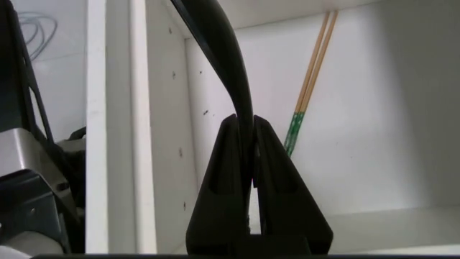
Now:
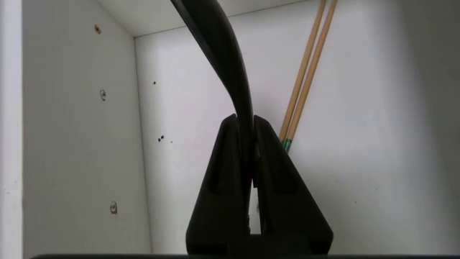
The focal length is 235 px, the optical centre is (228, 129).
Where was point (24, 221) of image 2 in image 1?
[151, 136]
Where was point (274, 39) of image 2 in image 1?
[291, 41]
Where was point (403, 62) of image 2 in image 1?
[385, 58]
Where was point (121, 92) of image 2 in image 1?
[180, 76]
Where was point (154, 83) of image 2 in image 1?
[200, 72]
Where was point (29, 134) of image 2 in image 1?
[150, 88]
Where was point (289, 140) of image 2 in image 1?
[302, 113]
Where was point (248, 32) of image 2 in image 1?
[271, 36]
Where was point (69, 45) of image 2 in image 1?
[160, 39]
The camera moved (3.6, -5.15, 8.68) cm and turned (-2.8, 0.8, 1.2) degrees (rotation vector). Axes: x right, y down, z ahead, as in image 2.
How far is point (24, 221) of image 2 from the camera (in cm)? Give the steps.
Match in image 1: (151, 136)
Lens distortion: small
Corrected for the turn = (151, 136) rotated by (2.8, -0.8, -1.2) degrees = (147, 126)
Shift in x = 147 - 24 = 123 px
Pixels from centre = 147 - 228 = -81 px
Depth = (focal length * move right - pixels from centre * move ahead) / shift = (235 * 3.6 - (-81) * 8.68) / 123 = (846 - (-703.08)) / 123 = 1549.08 / 123 = 12.6 cm
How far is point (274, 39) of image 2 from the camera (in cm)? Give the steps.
Match in image 1: (291, 41)
Lens distortion: small
Corrected for the turn = (291, 41) rotated by (2.8, -0.8, -1.2) degrees = (287, 27)
Shift in x = 287 - 274 = 13 px
Pixels from centre = 287 - 228 = 59 px
Depth = (focal length * move right - pixels from centre * move ahead) / shift = (235 * 3.6 - 59 * 8.68) / 13 = (846 - 512.12) / 13 = 333.88 / 13 = 25.7 cm
